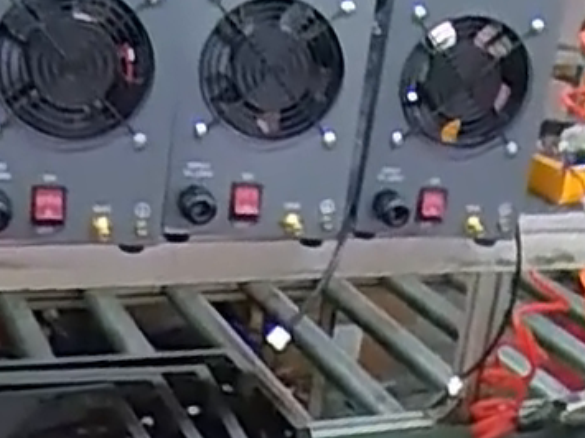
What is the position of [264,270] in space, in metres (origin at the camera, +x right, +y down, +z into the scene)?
(-0.026, 0.048, 1.015)

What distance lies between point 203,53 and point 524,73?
0.270 m

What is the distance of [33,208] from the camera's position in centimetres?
85.6

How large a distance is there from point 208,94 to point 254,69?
1.65 inches

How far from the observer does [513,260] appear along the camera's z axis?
1061 millimetres

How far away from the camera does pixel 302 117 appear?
0.910 meters

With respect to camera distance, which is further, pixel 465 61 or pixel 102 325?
pixel 102 325

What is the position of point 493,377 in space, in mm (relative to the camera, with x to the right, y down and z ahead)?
(285, 226, 1554)

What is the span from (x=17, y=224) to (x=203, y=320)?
1.418 meters

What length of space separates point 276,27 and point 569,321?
4.547ft

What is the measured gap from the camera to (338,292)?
6.988 feet

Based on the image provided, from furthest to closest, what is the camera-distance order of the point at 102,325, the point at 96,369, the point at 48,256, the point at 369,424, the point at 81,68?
the point at 102,325 > the point at 369,424 > the point at 96,369 > the point at 48,256 > the point at 81,68

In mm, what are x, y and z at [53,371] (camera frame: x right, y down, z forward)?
(-271, 173, 1247)

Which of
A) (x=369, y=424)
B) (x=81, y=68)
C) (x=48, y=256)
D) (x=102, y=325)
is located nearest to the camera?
(x=81, y=68)

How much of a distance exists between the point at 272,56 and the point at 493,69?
184 mm

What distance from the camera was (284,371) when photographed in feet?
7.255

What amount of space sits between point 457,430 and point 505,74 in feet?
2.415

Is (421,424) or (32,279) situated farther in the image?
(421,424)

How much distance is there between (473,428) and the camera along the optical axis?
4.928 feet

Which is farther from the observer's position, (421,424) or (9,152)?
(421,424)

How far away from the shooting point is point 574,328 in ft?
6.936

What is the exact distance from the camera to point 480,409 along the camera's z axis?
4.986 feet

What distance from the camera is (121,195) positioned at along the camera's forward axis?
869 millimetres
